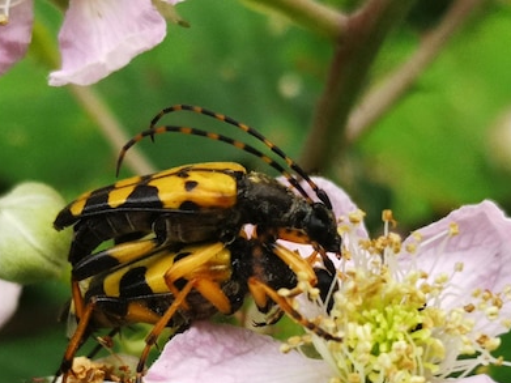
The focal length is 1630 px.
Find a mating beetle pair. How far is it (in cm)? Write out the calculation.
Position in the image: (195, 243)
Edges: (72, 272), (331, 209)
Size in the image = √((331 - 72)² + (272 - 209)²) = 267 px
Real size ≈ 1.6 cm
Distance = focal length × real size / size in the image = 1630 × 1.6 / 267 = 9.8 cm
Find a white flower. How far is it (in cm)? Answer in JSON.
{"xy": [400, 354], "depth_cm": 10.1}
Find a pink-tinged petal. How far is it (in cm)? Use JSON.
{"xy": [239, 374], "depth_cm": 9.7}
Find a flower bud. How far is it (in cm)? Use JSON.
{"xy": [24, 235], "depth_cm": 10.5}
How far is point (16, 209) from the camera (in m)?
0.105
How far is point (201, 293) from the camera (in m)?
0.096
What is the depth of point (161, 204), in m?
0.096
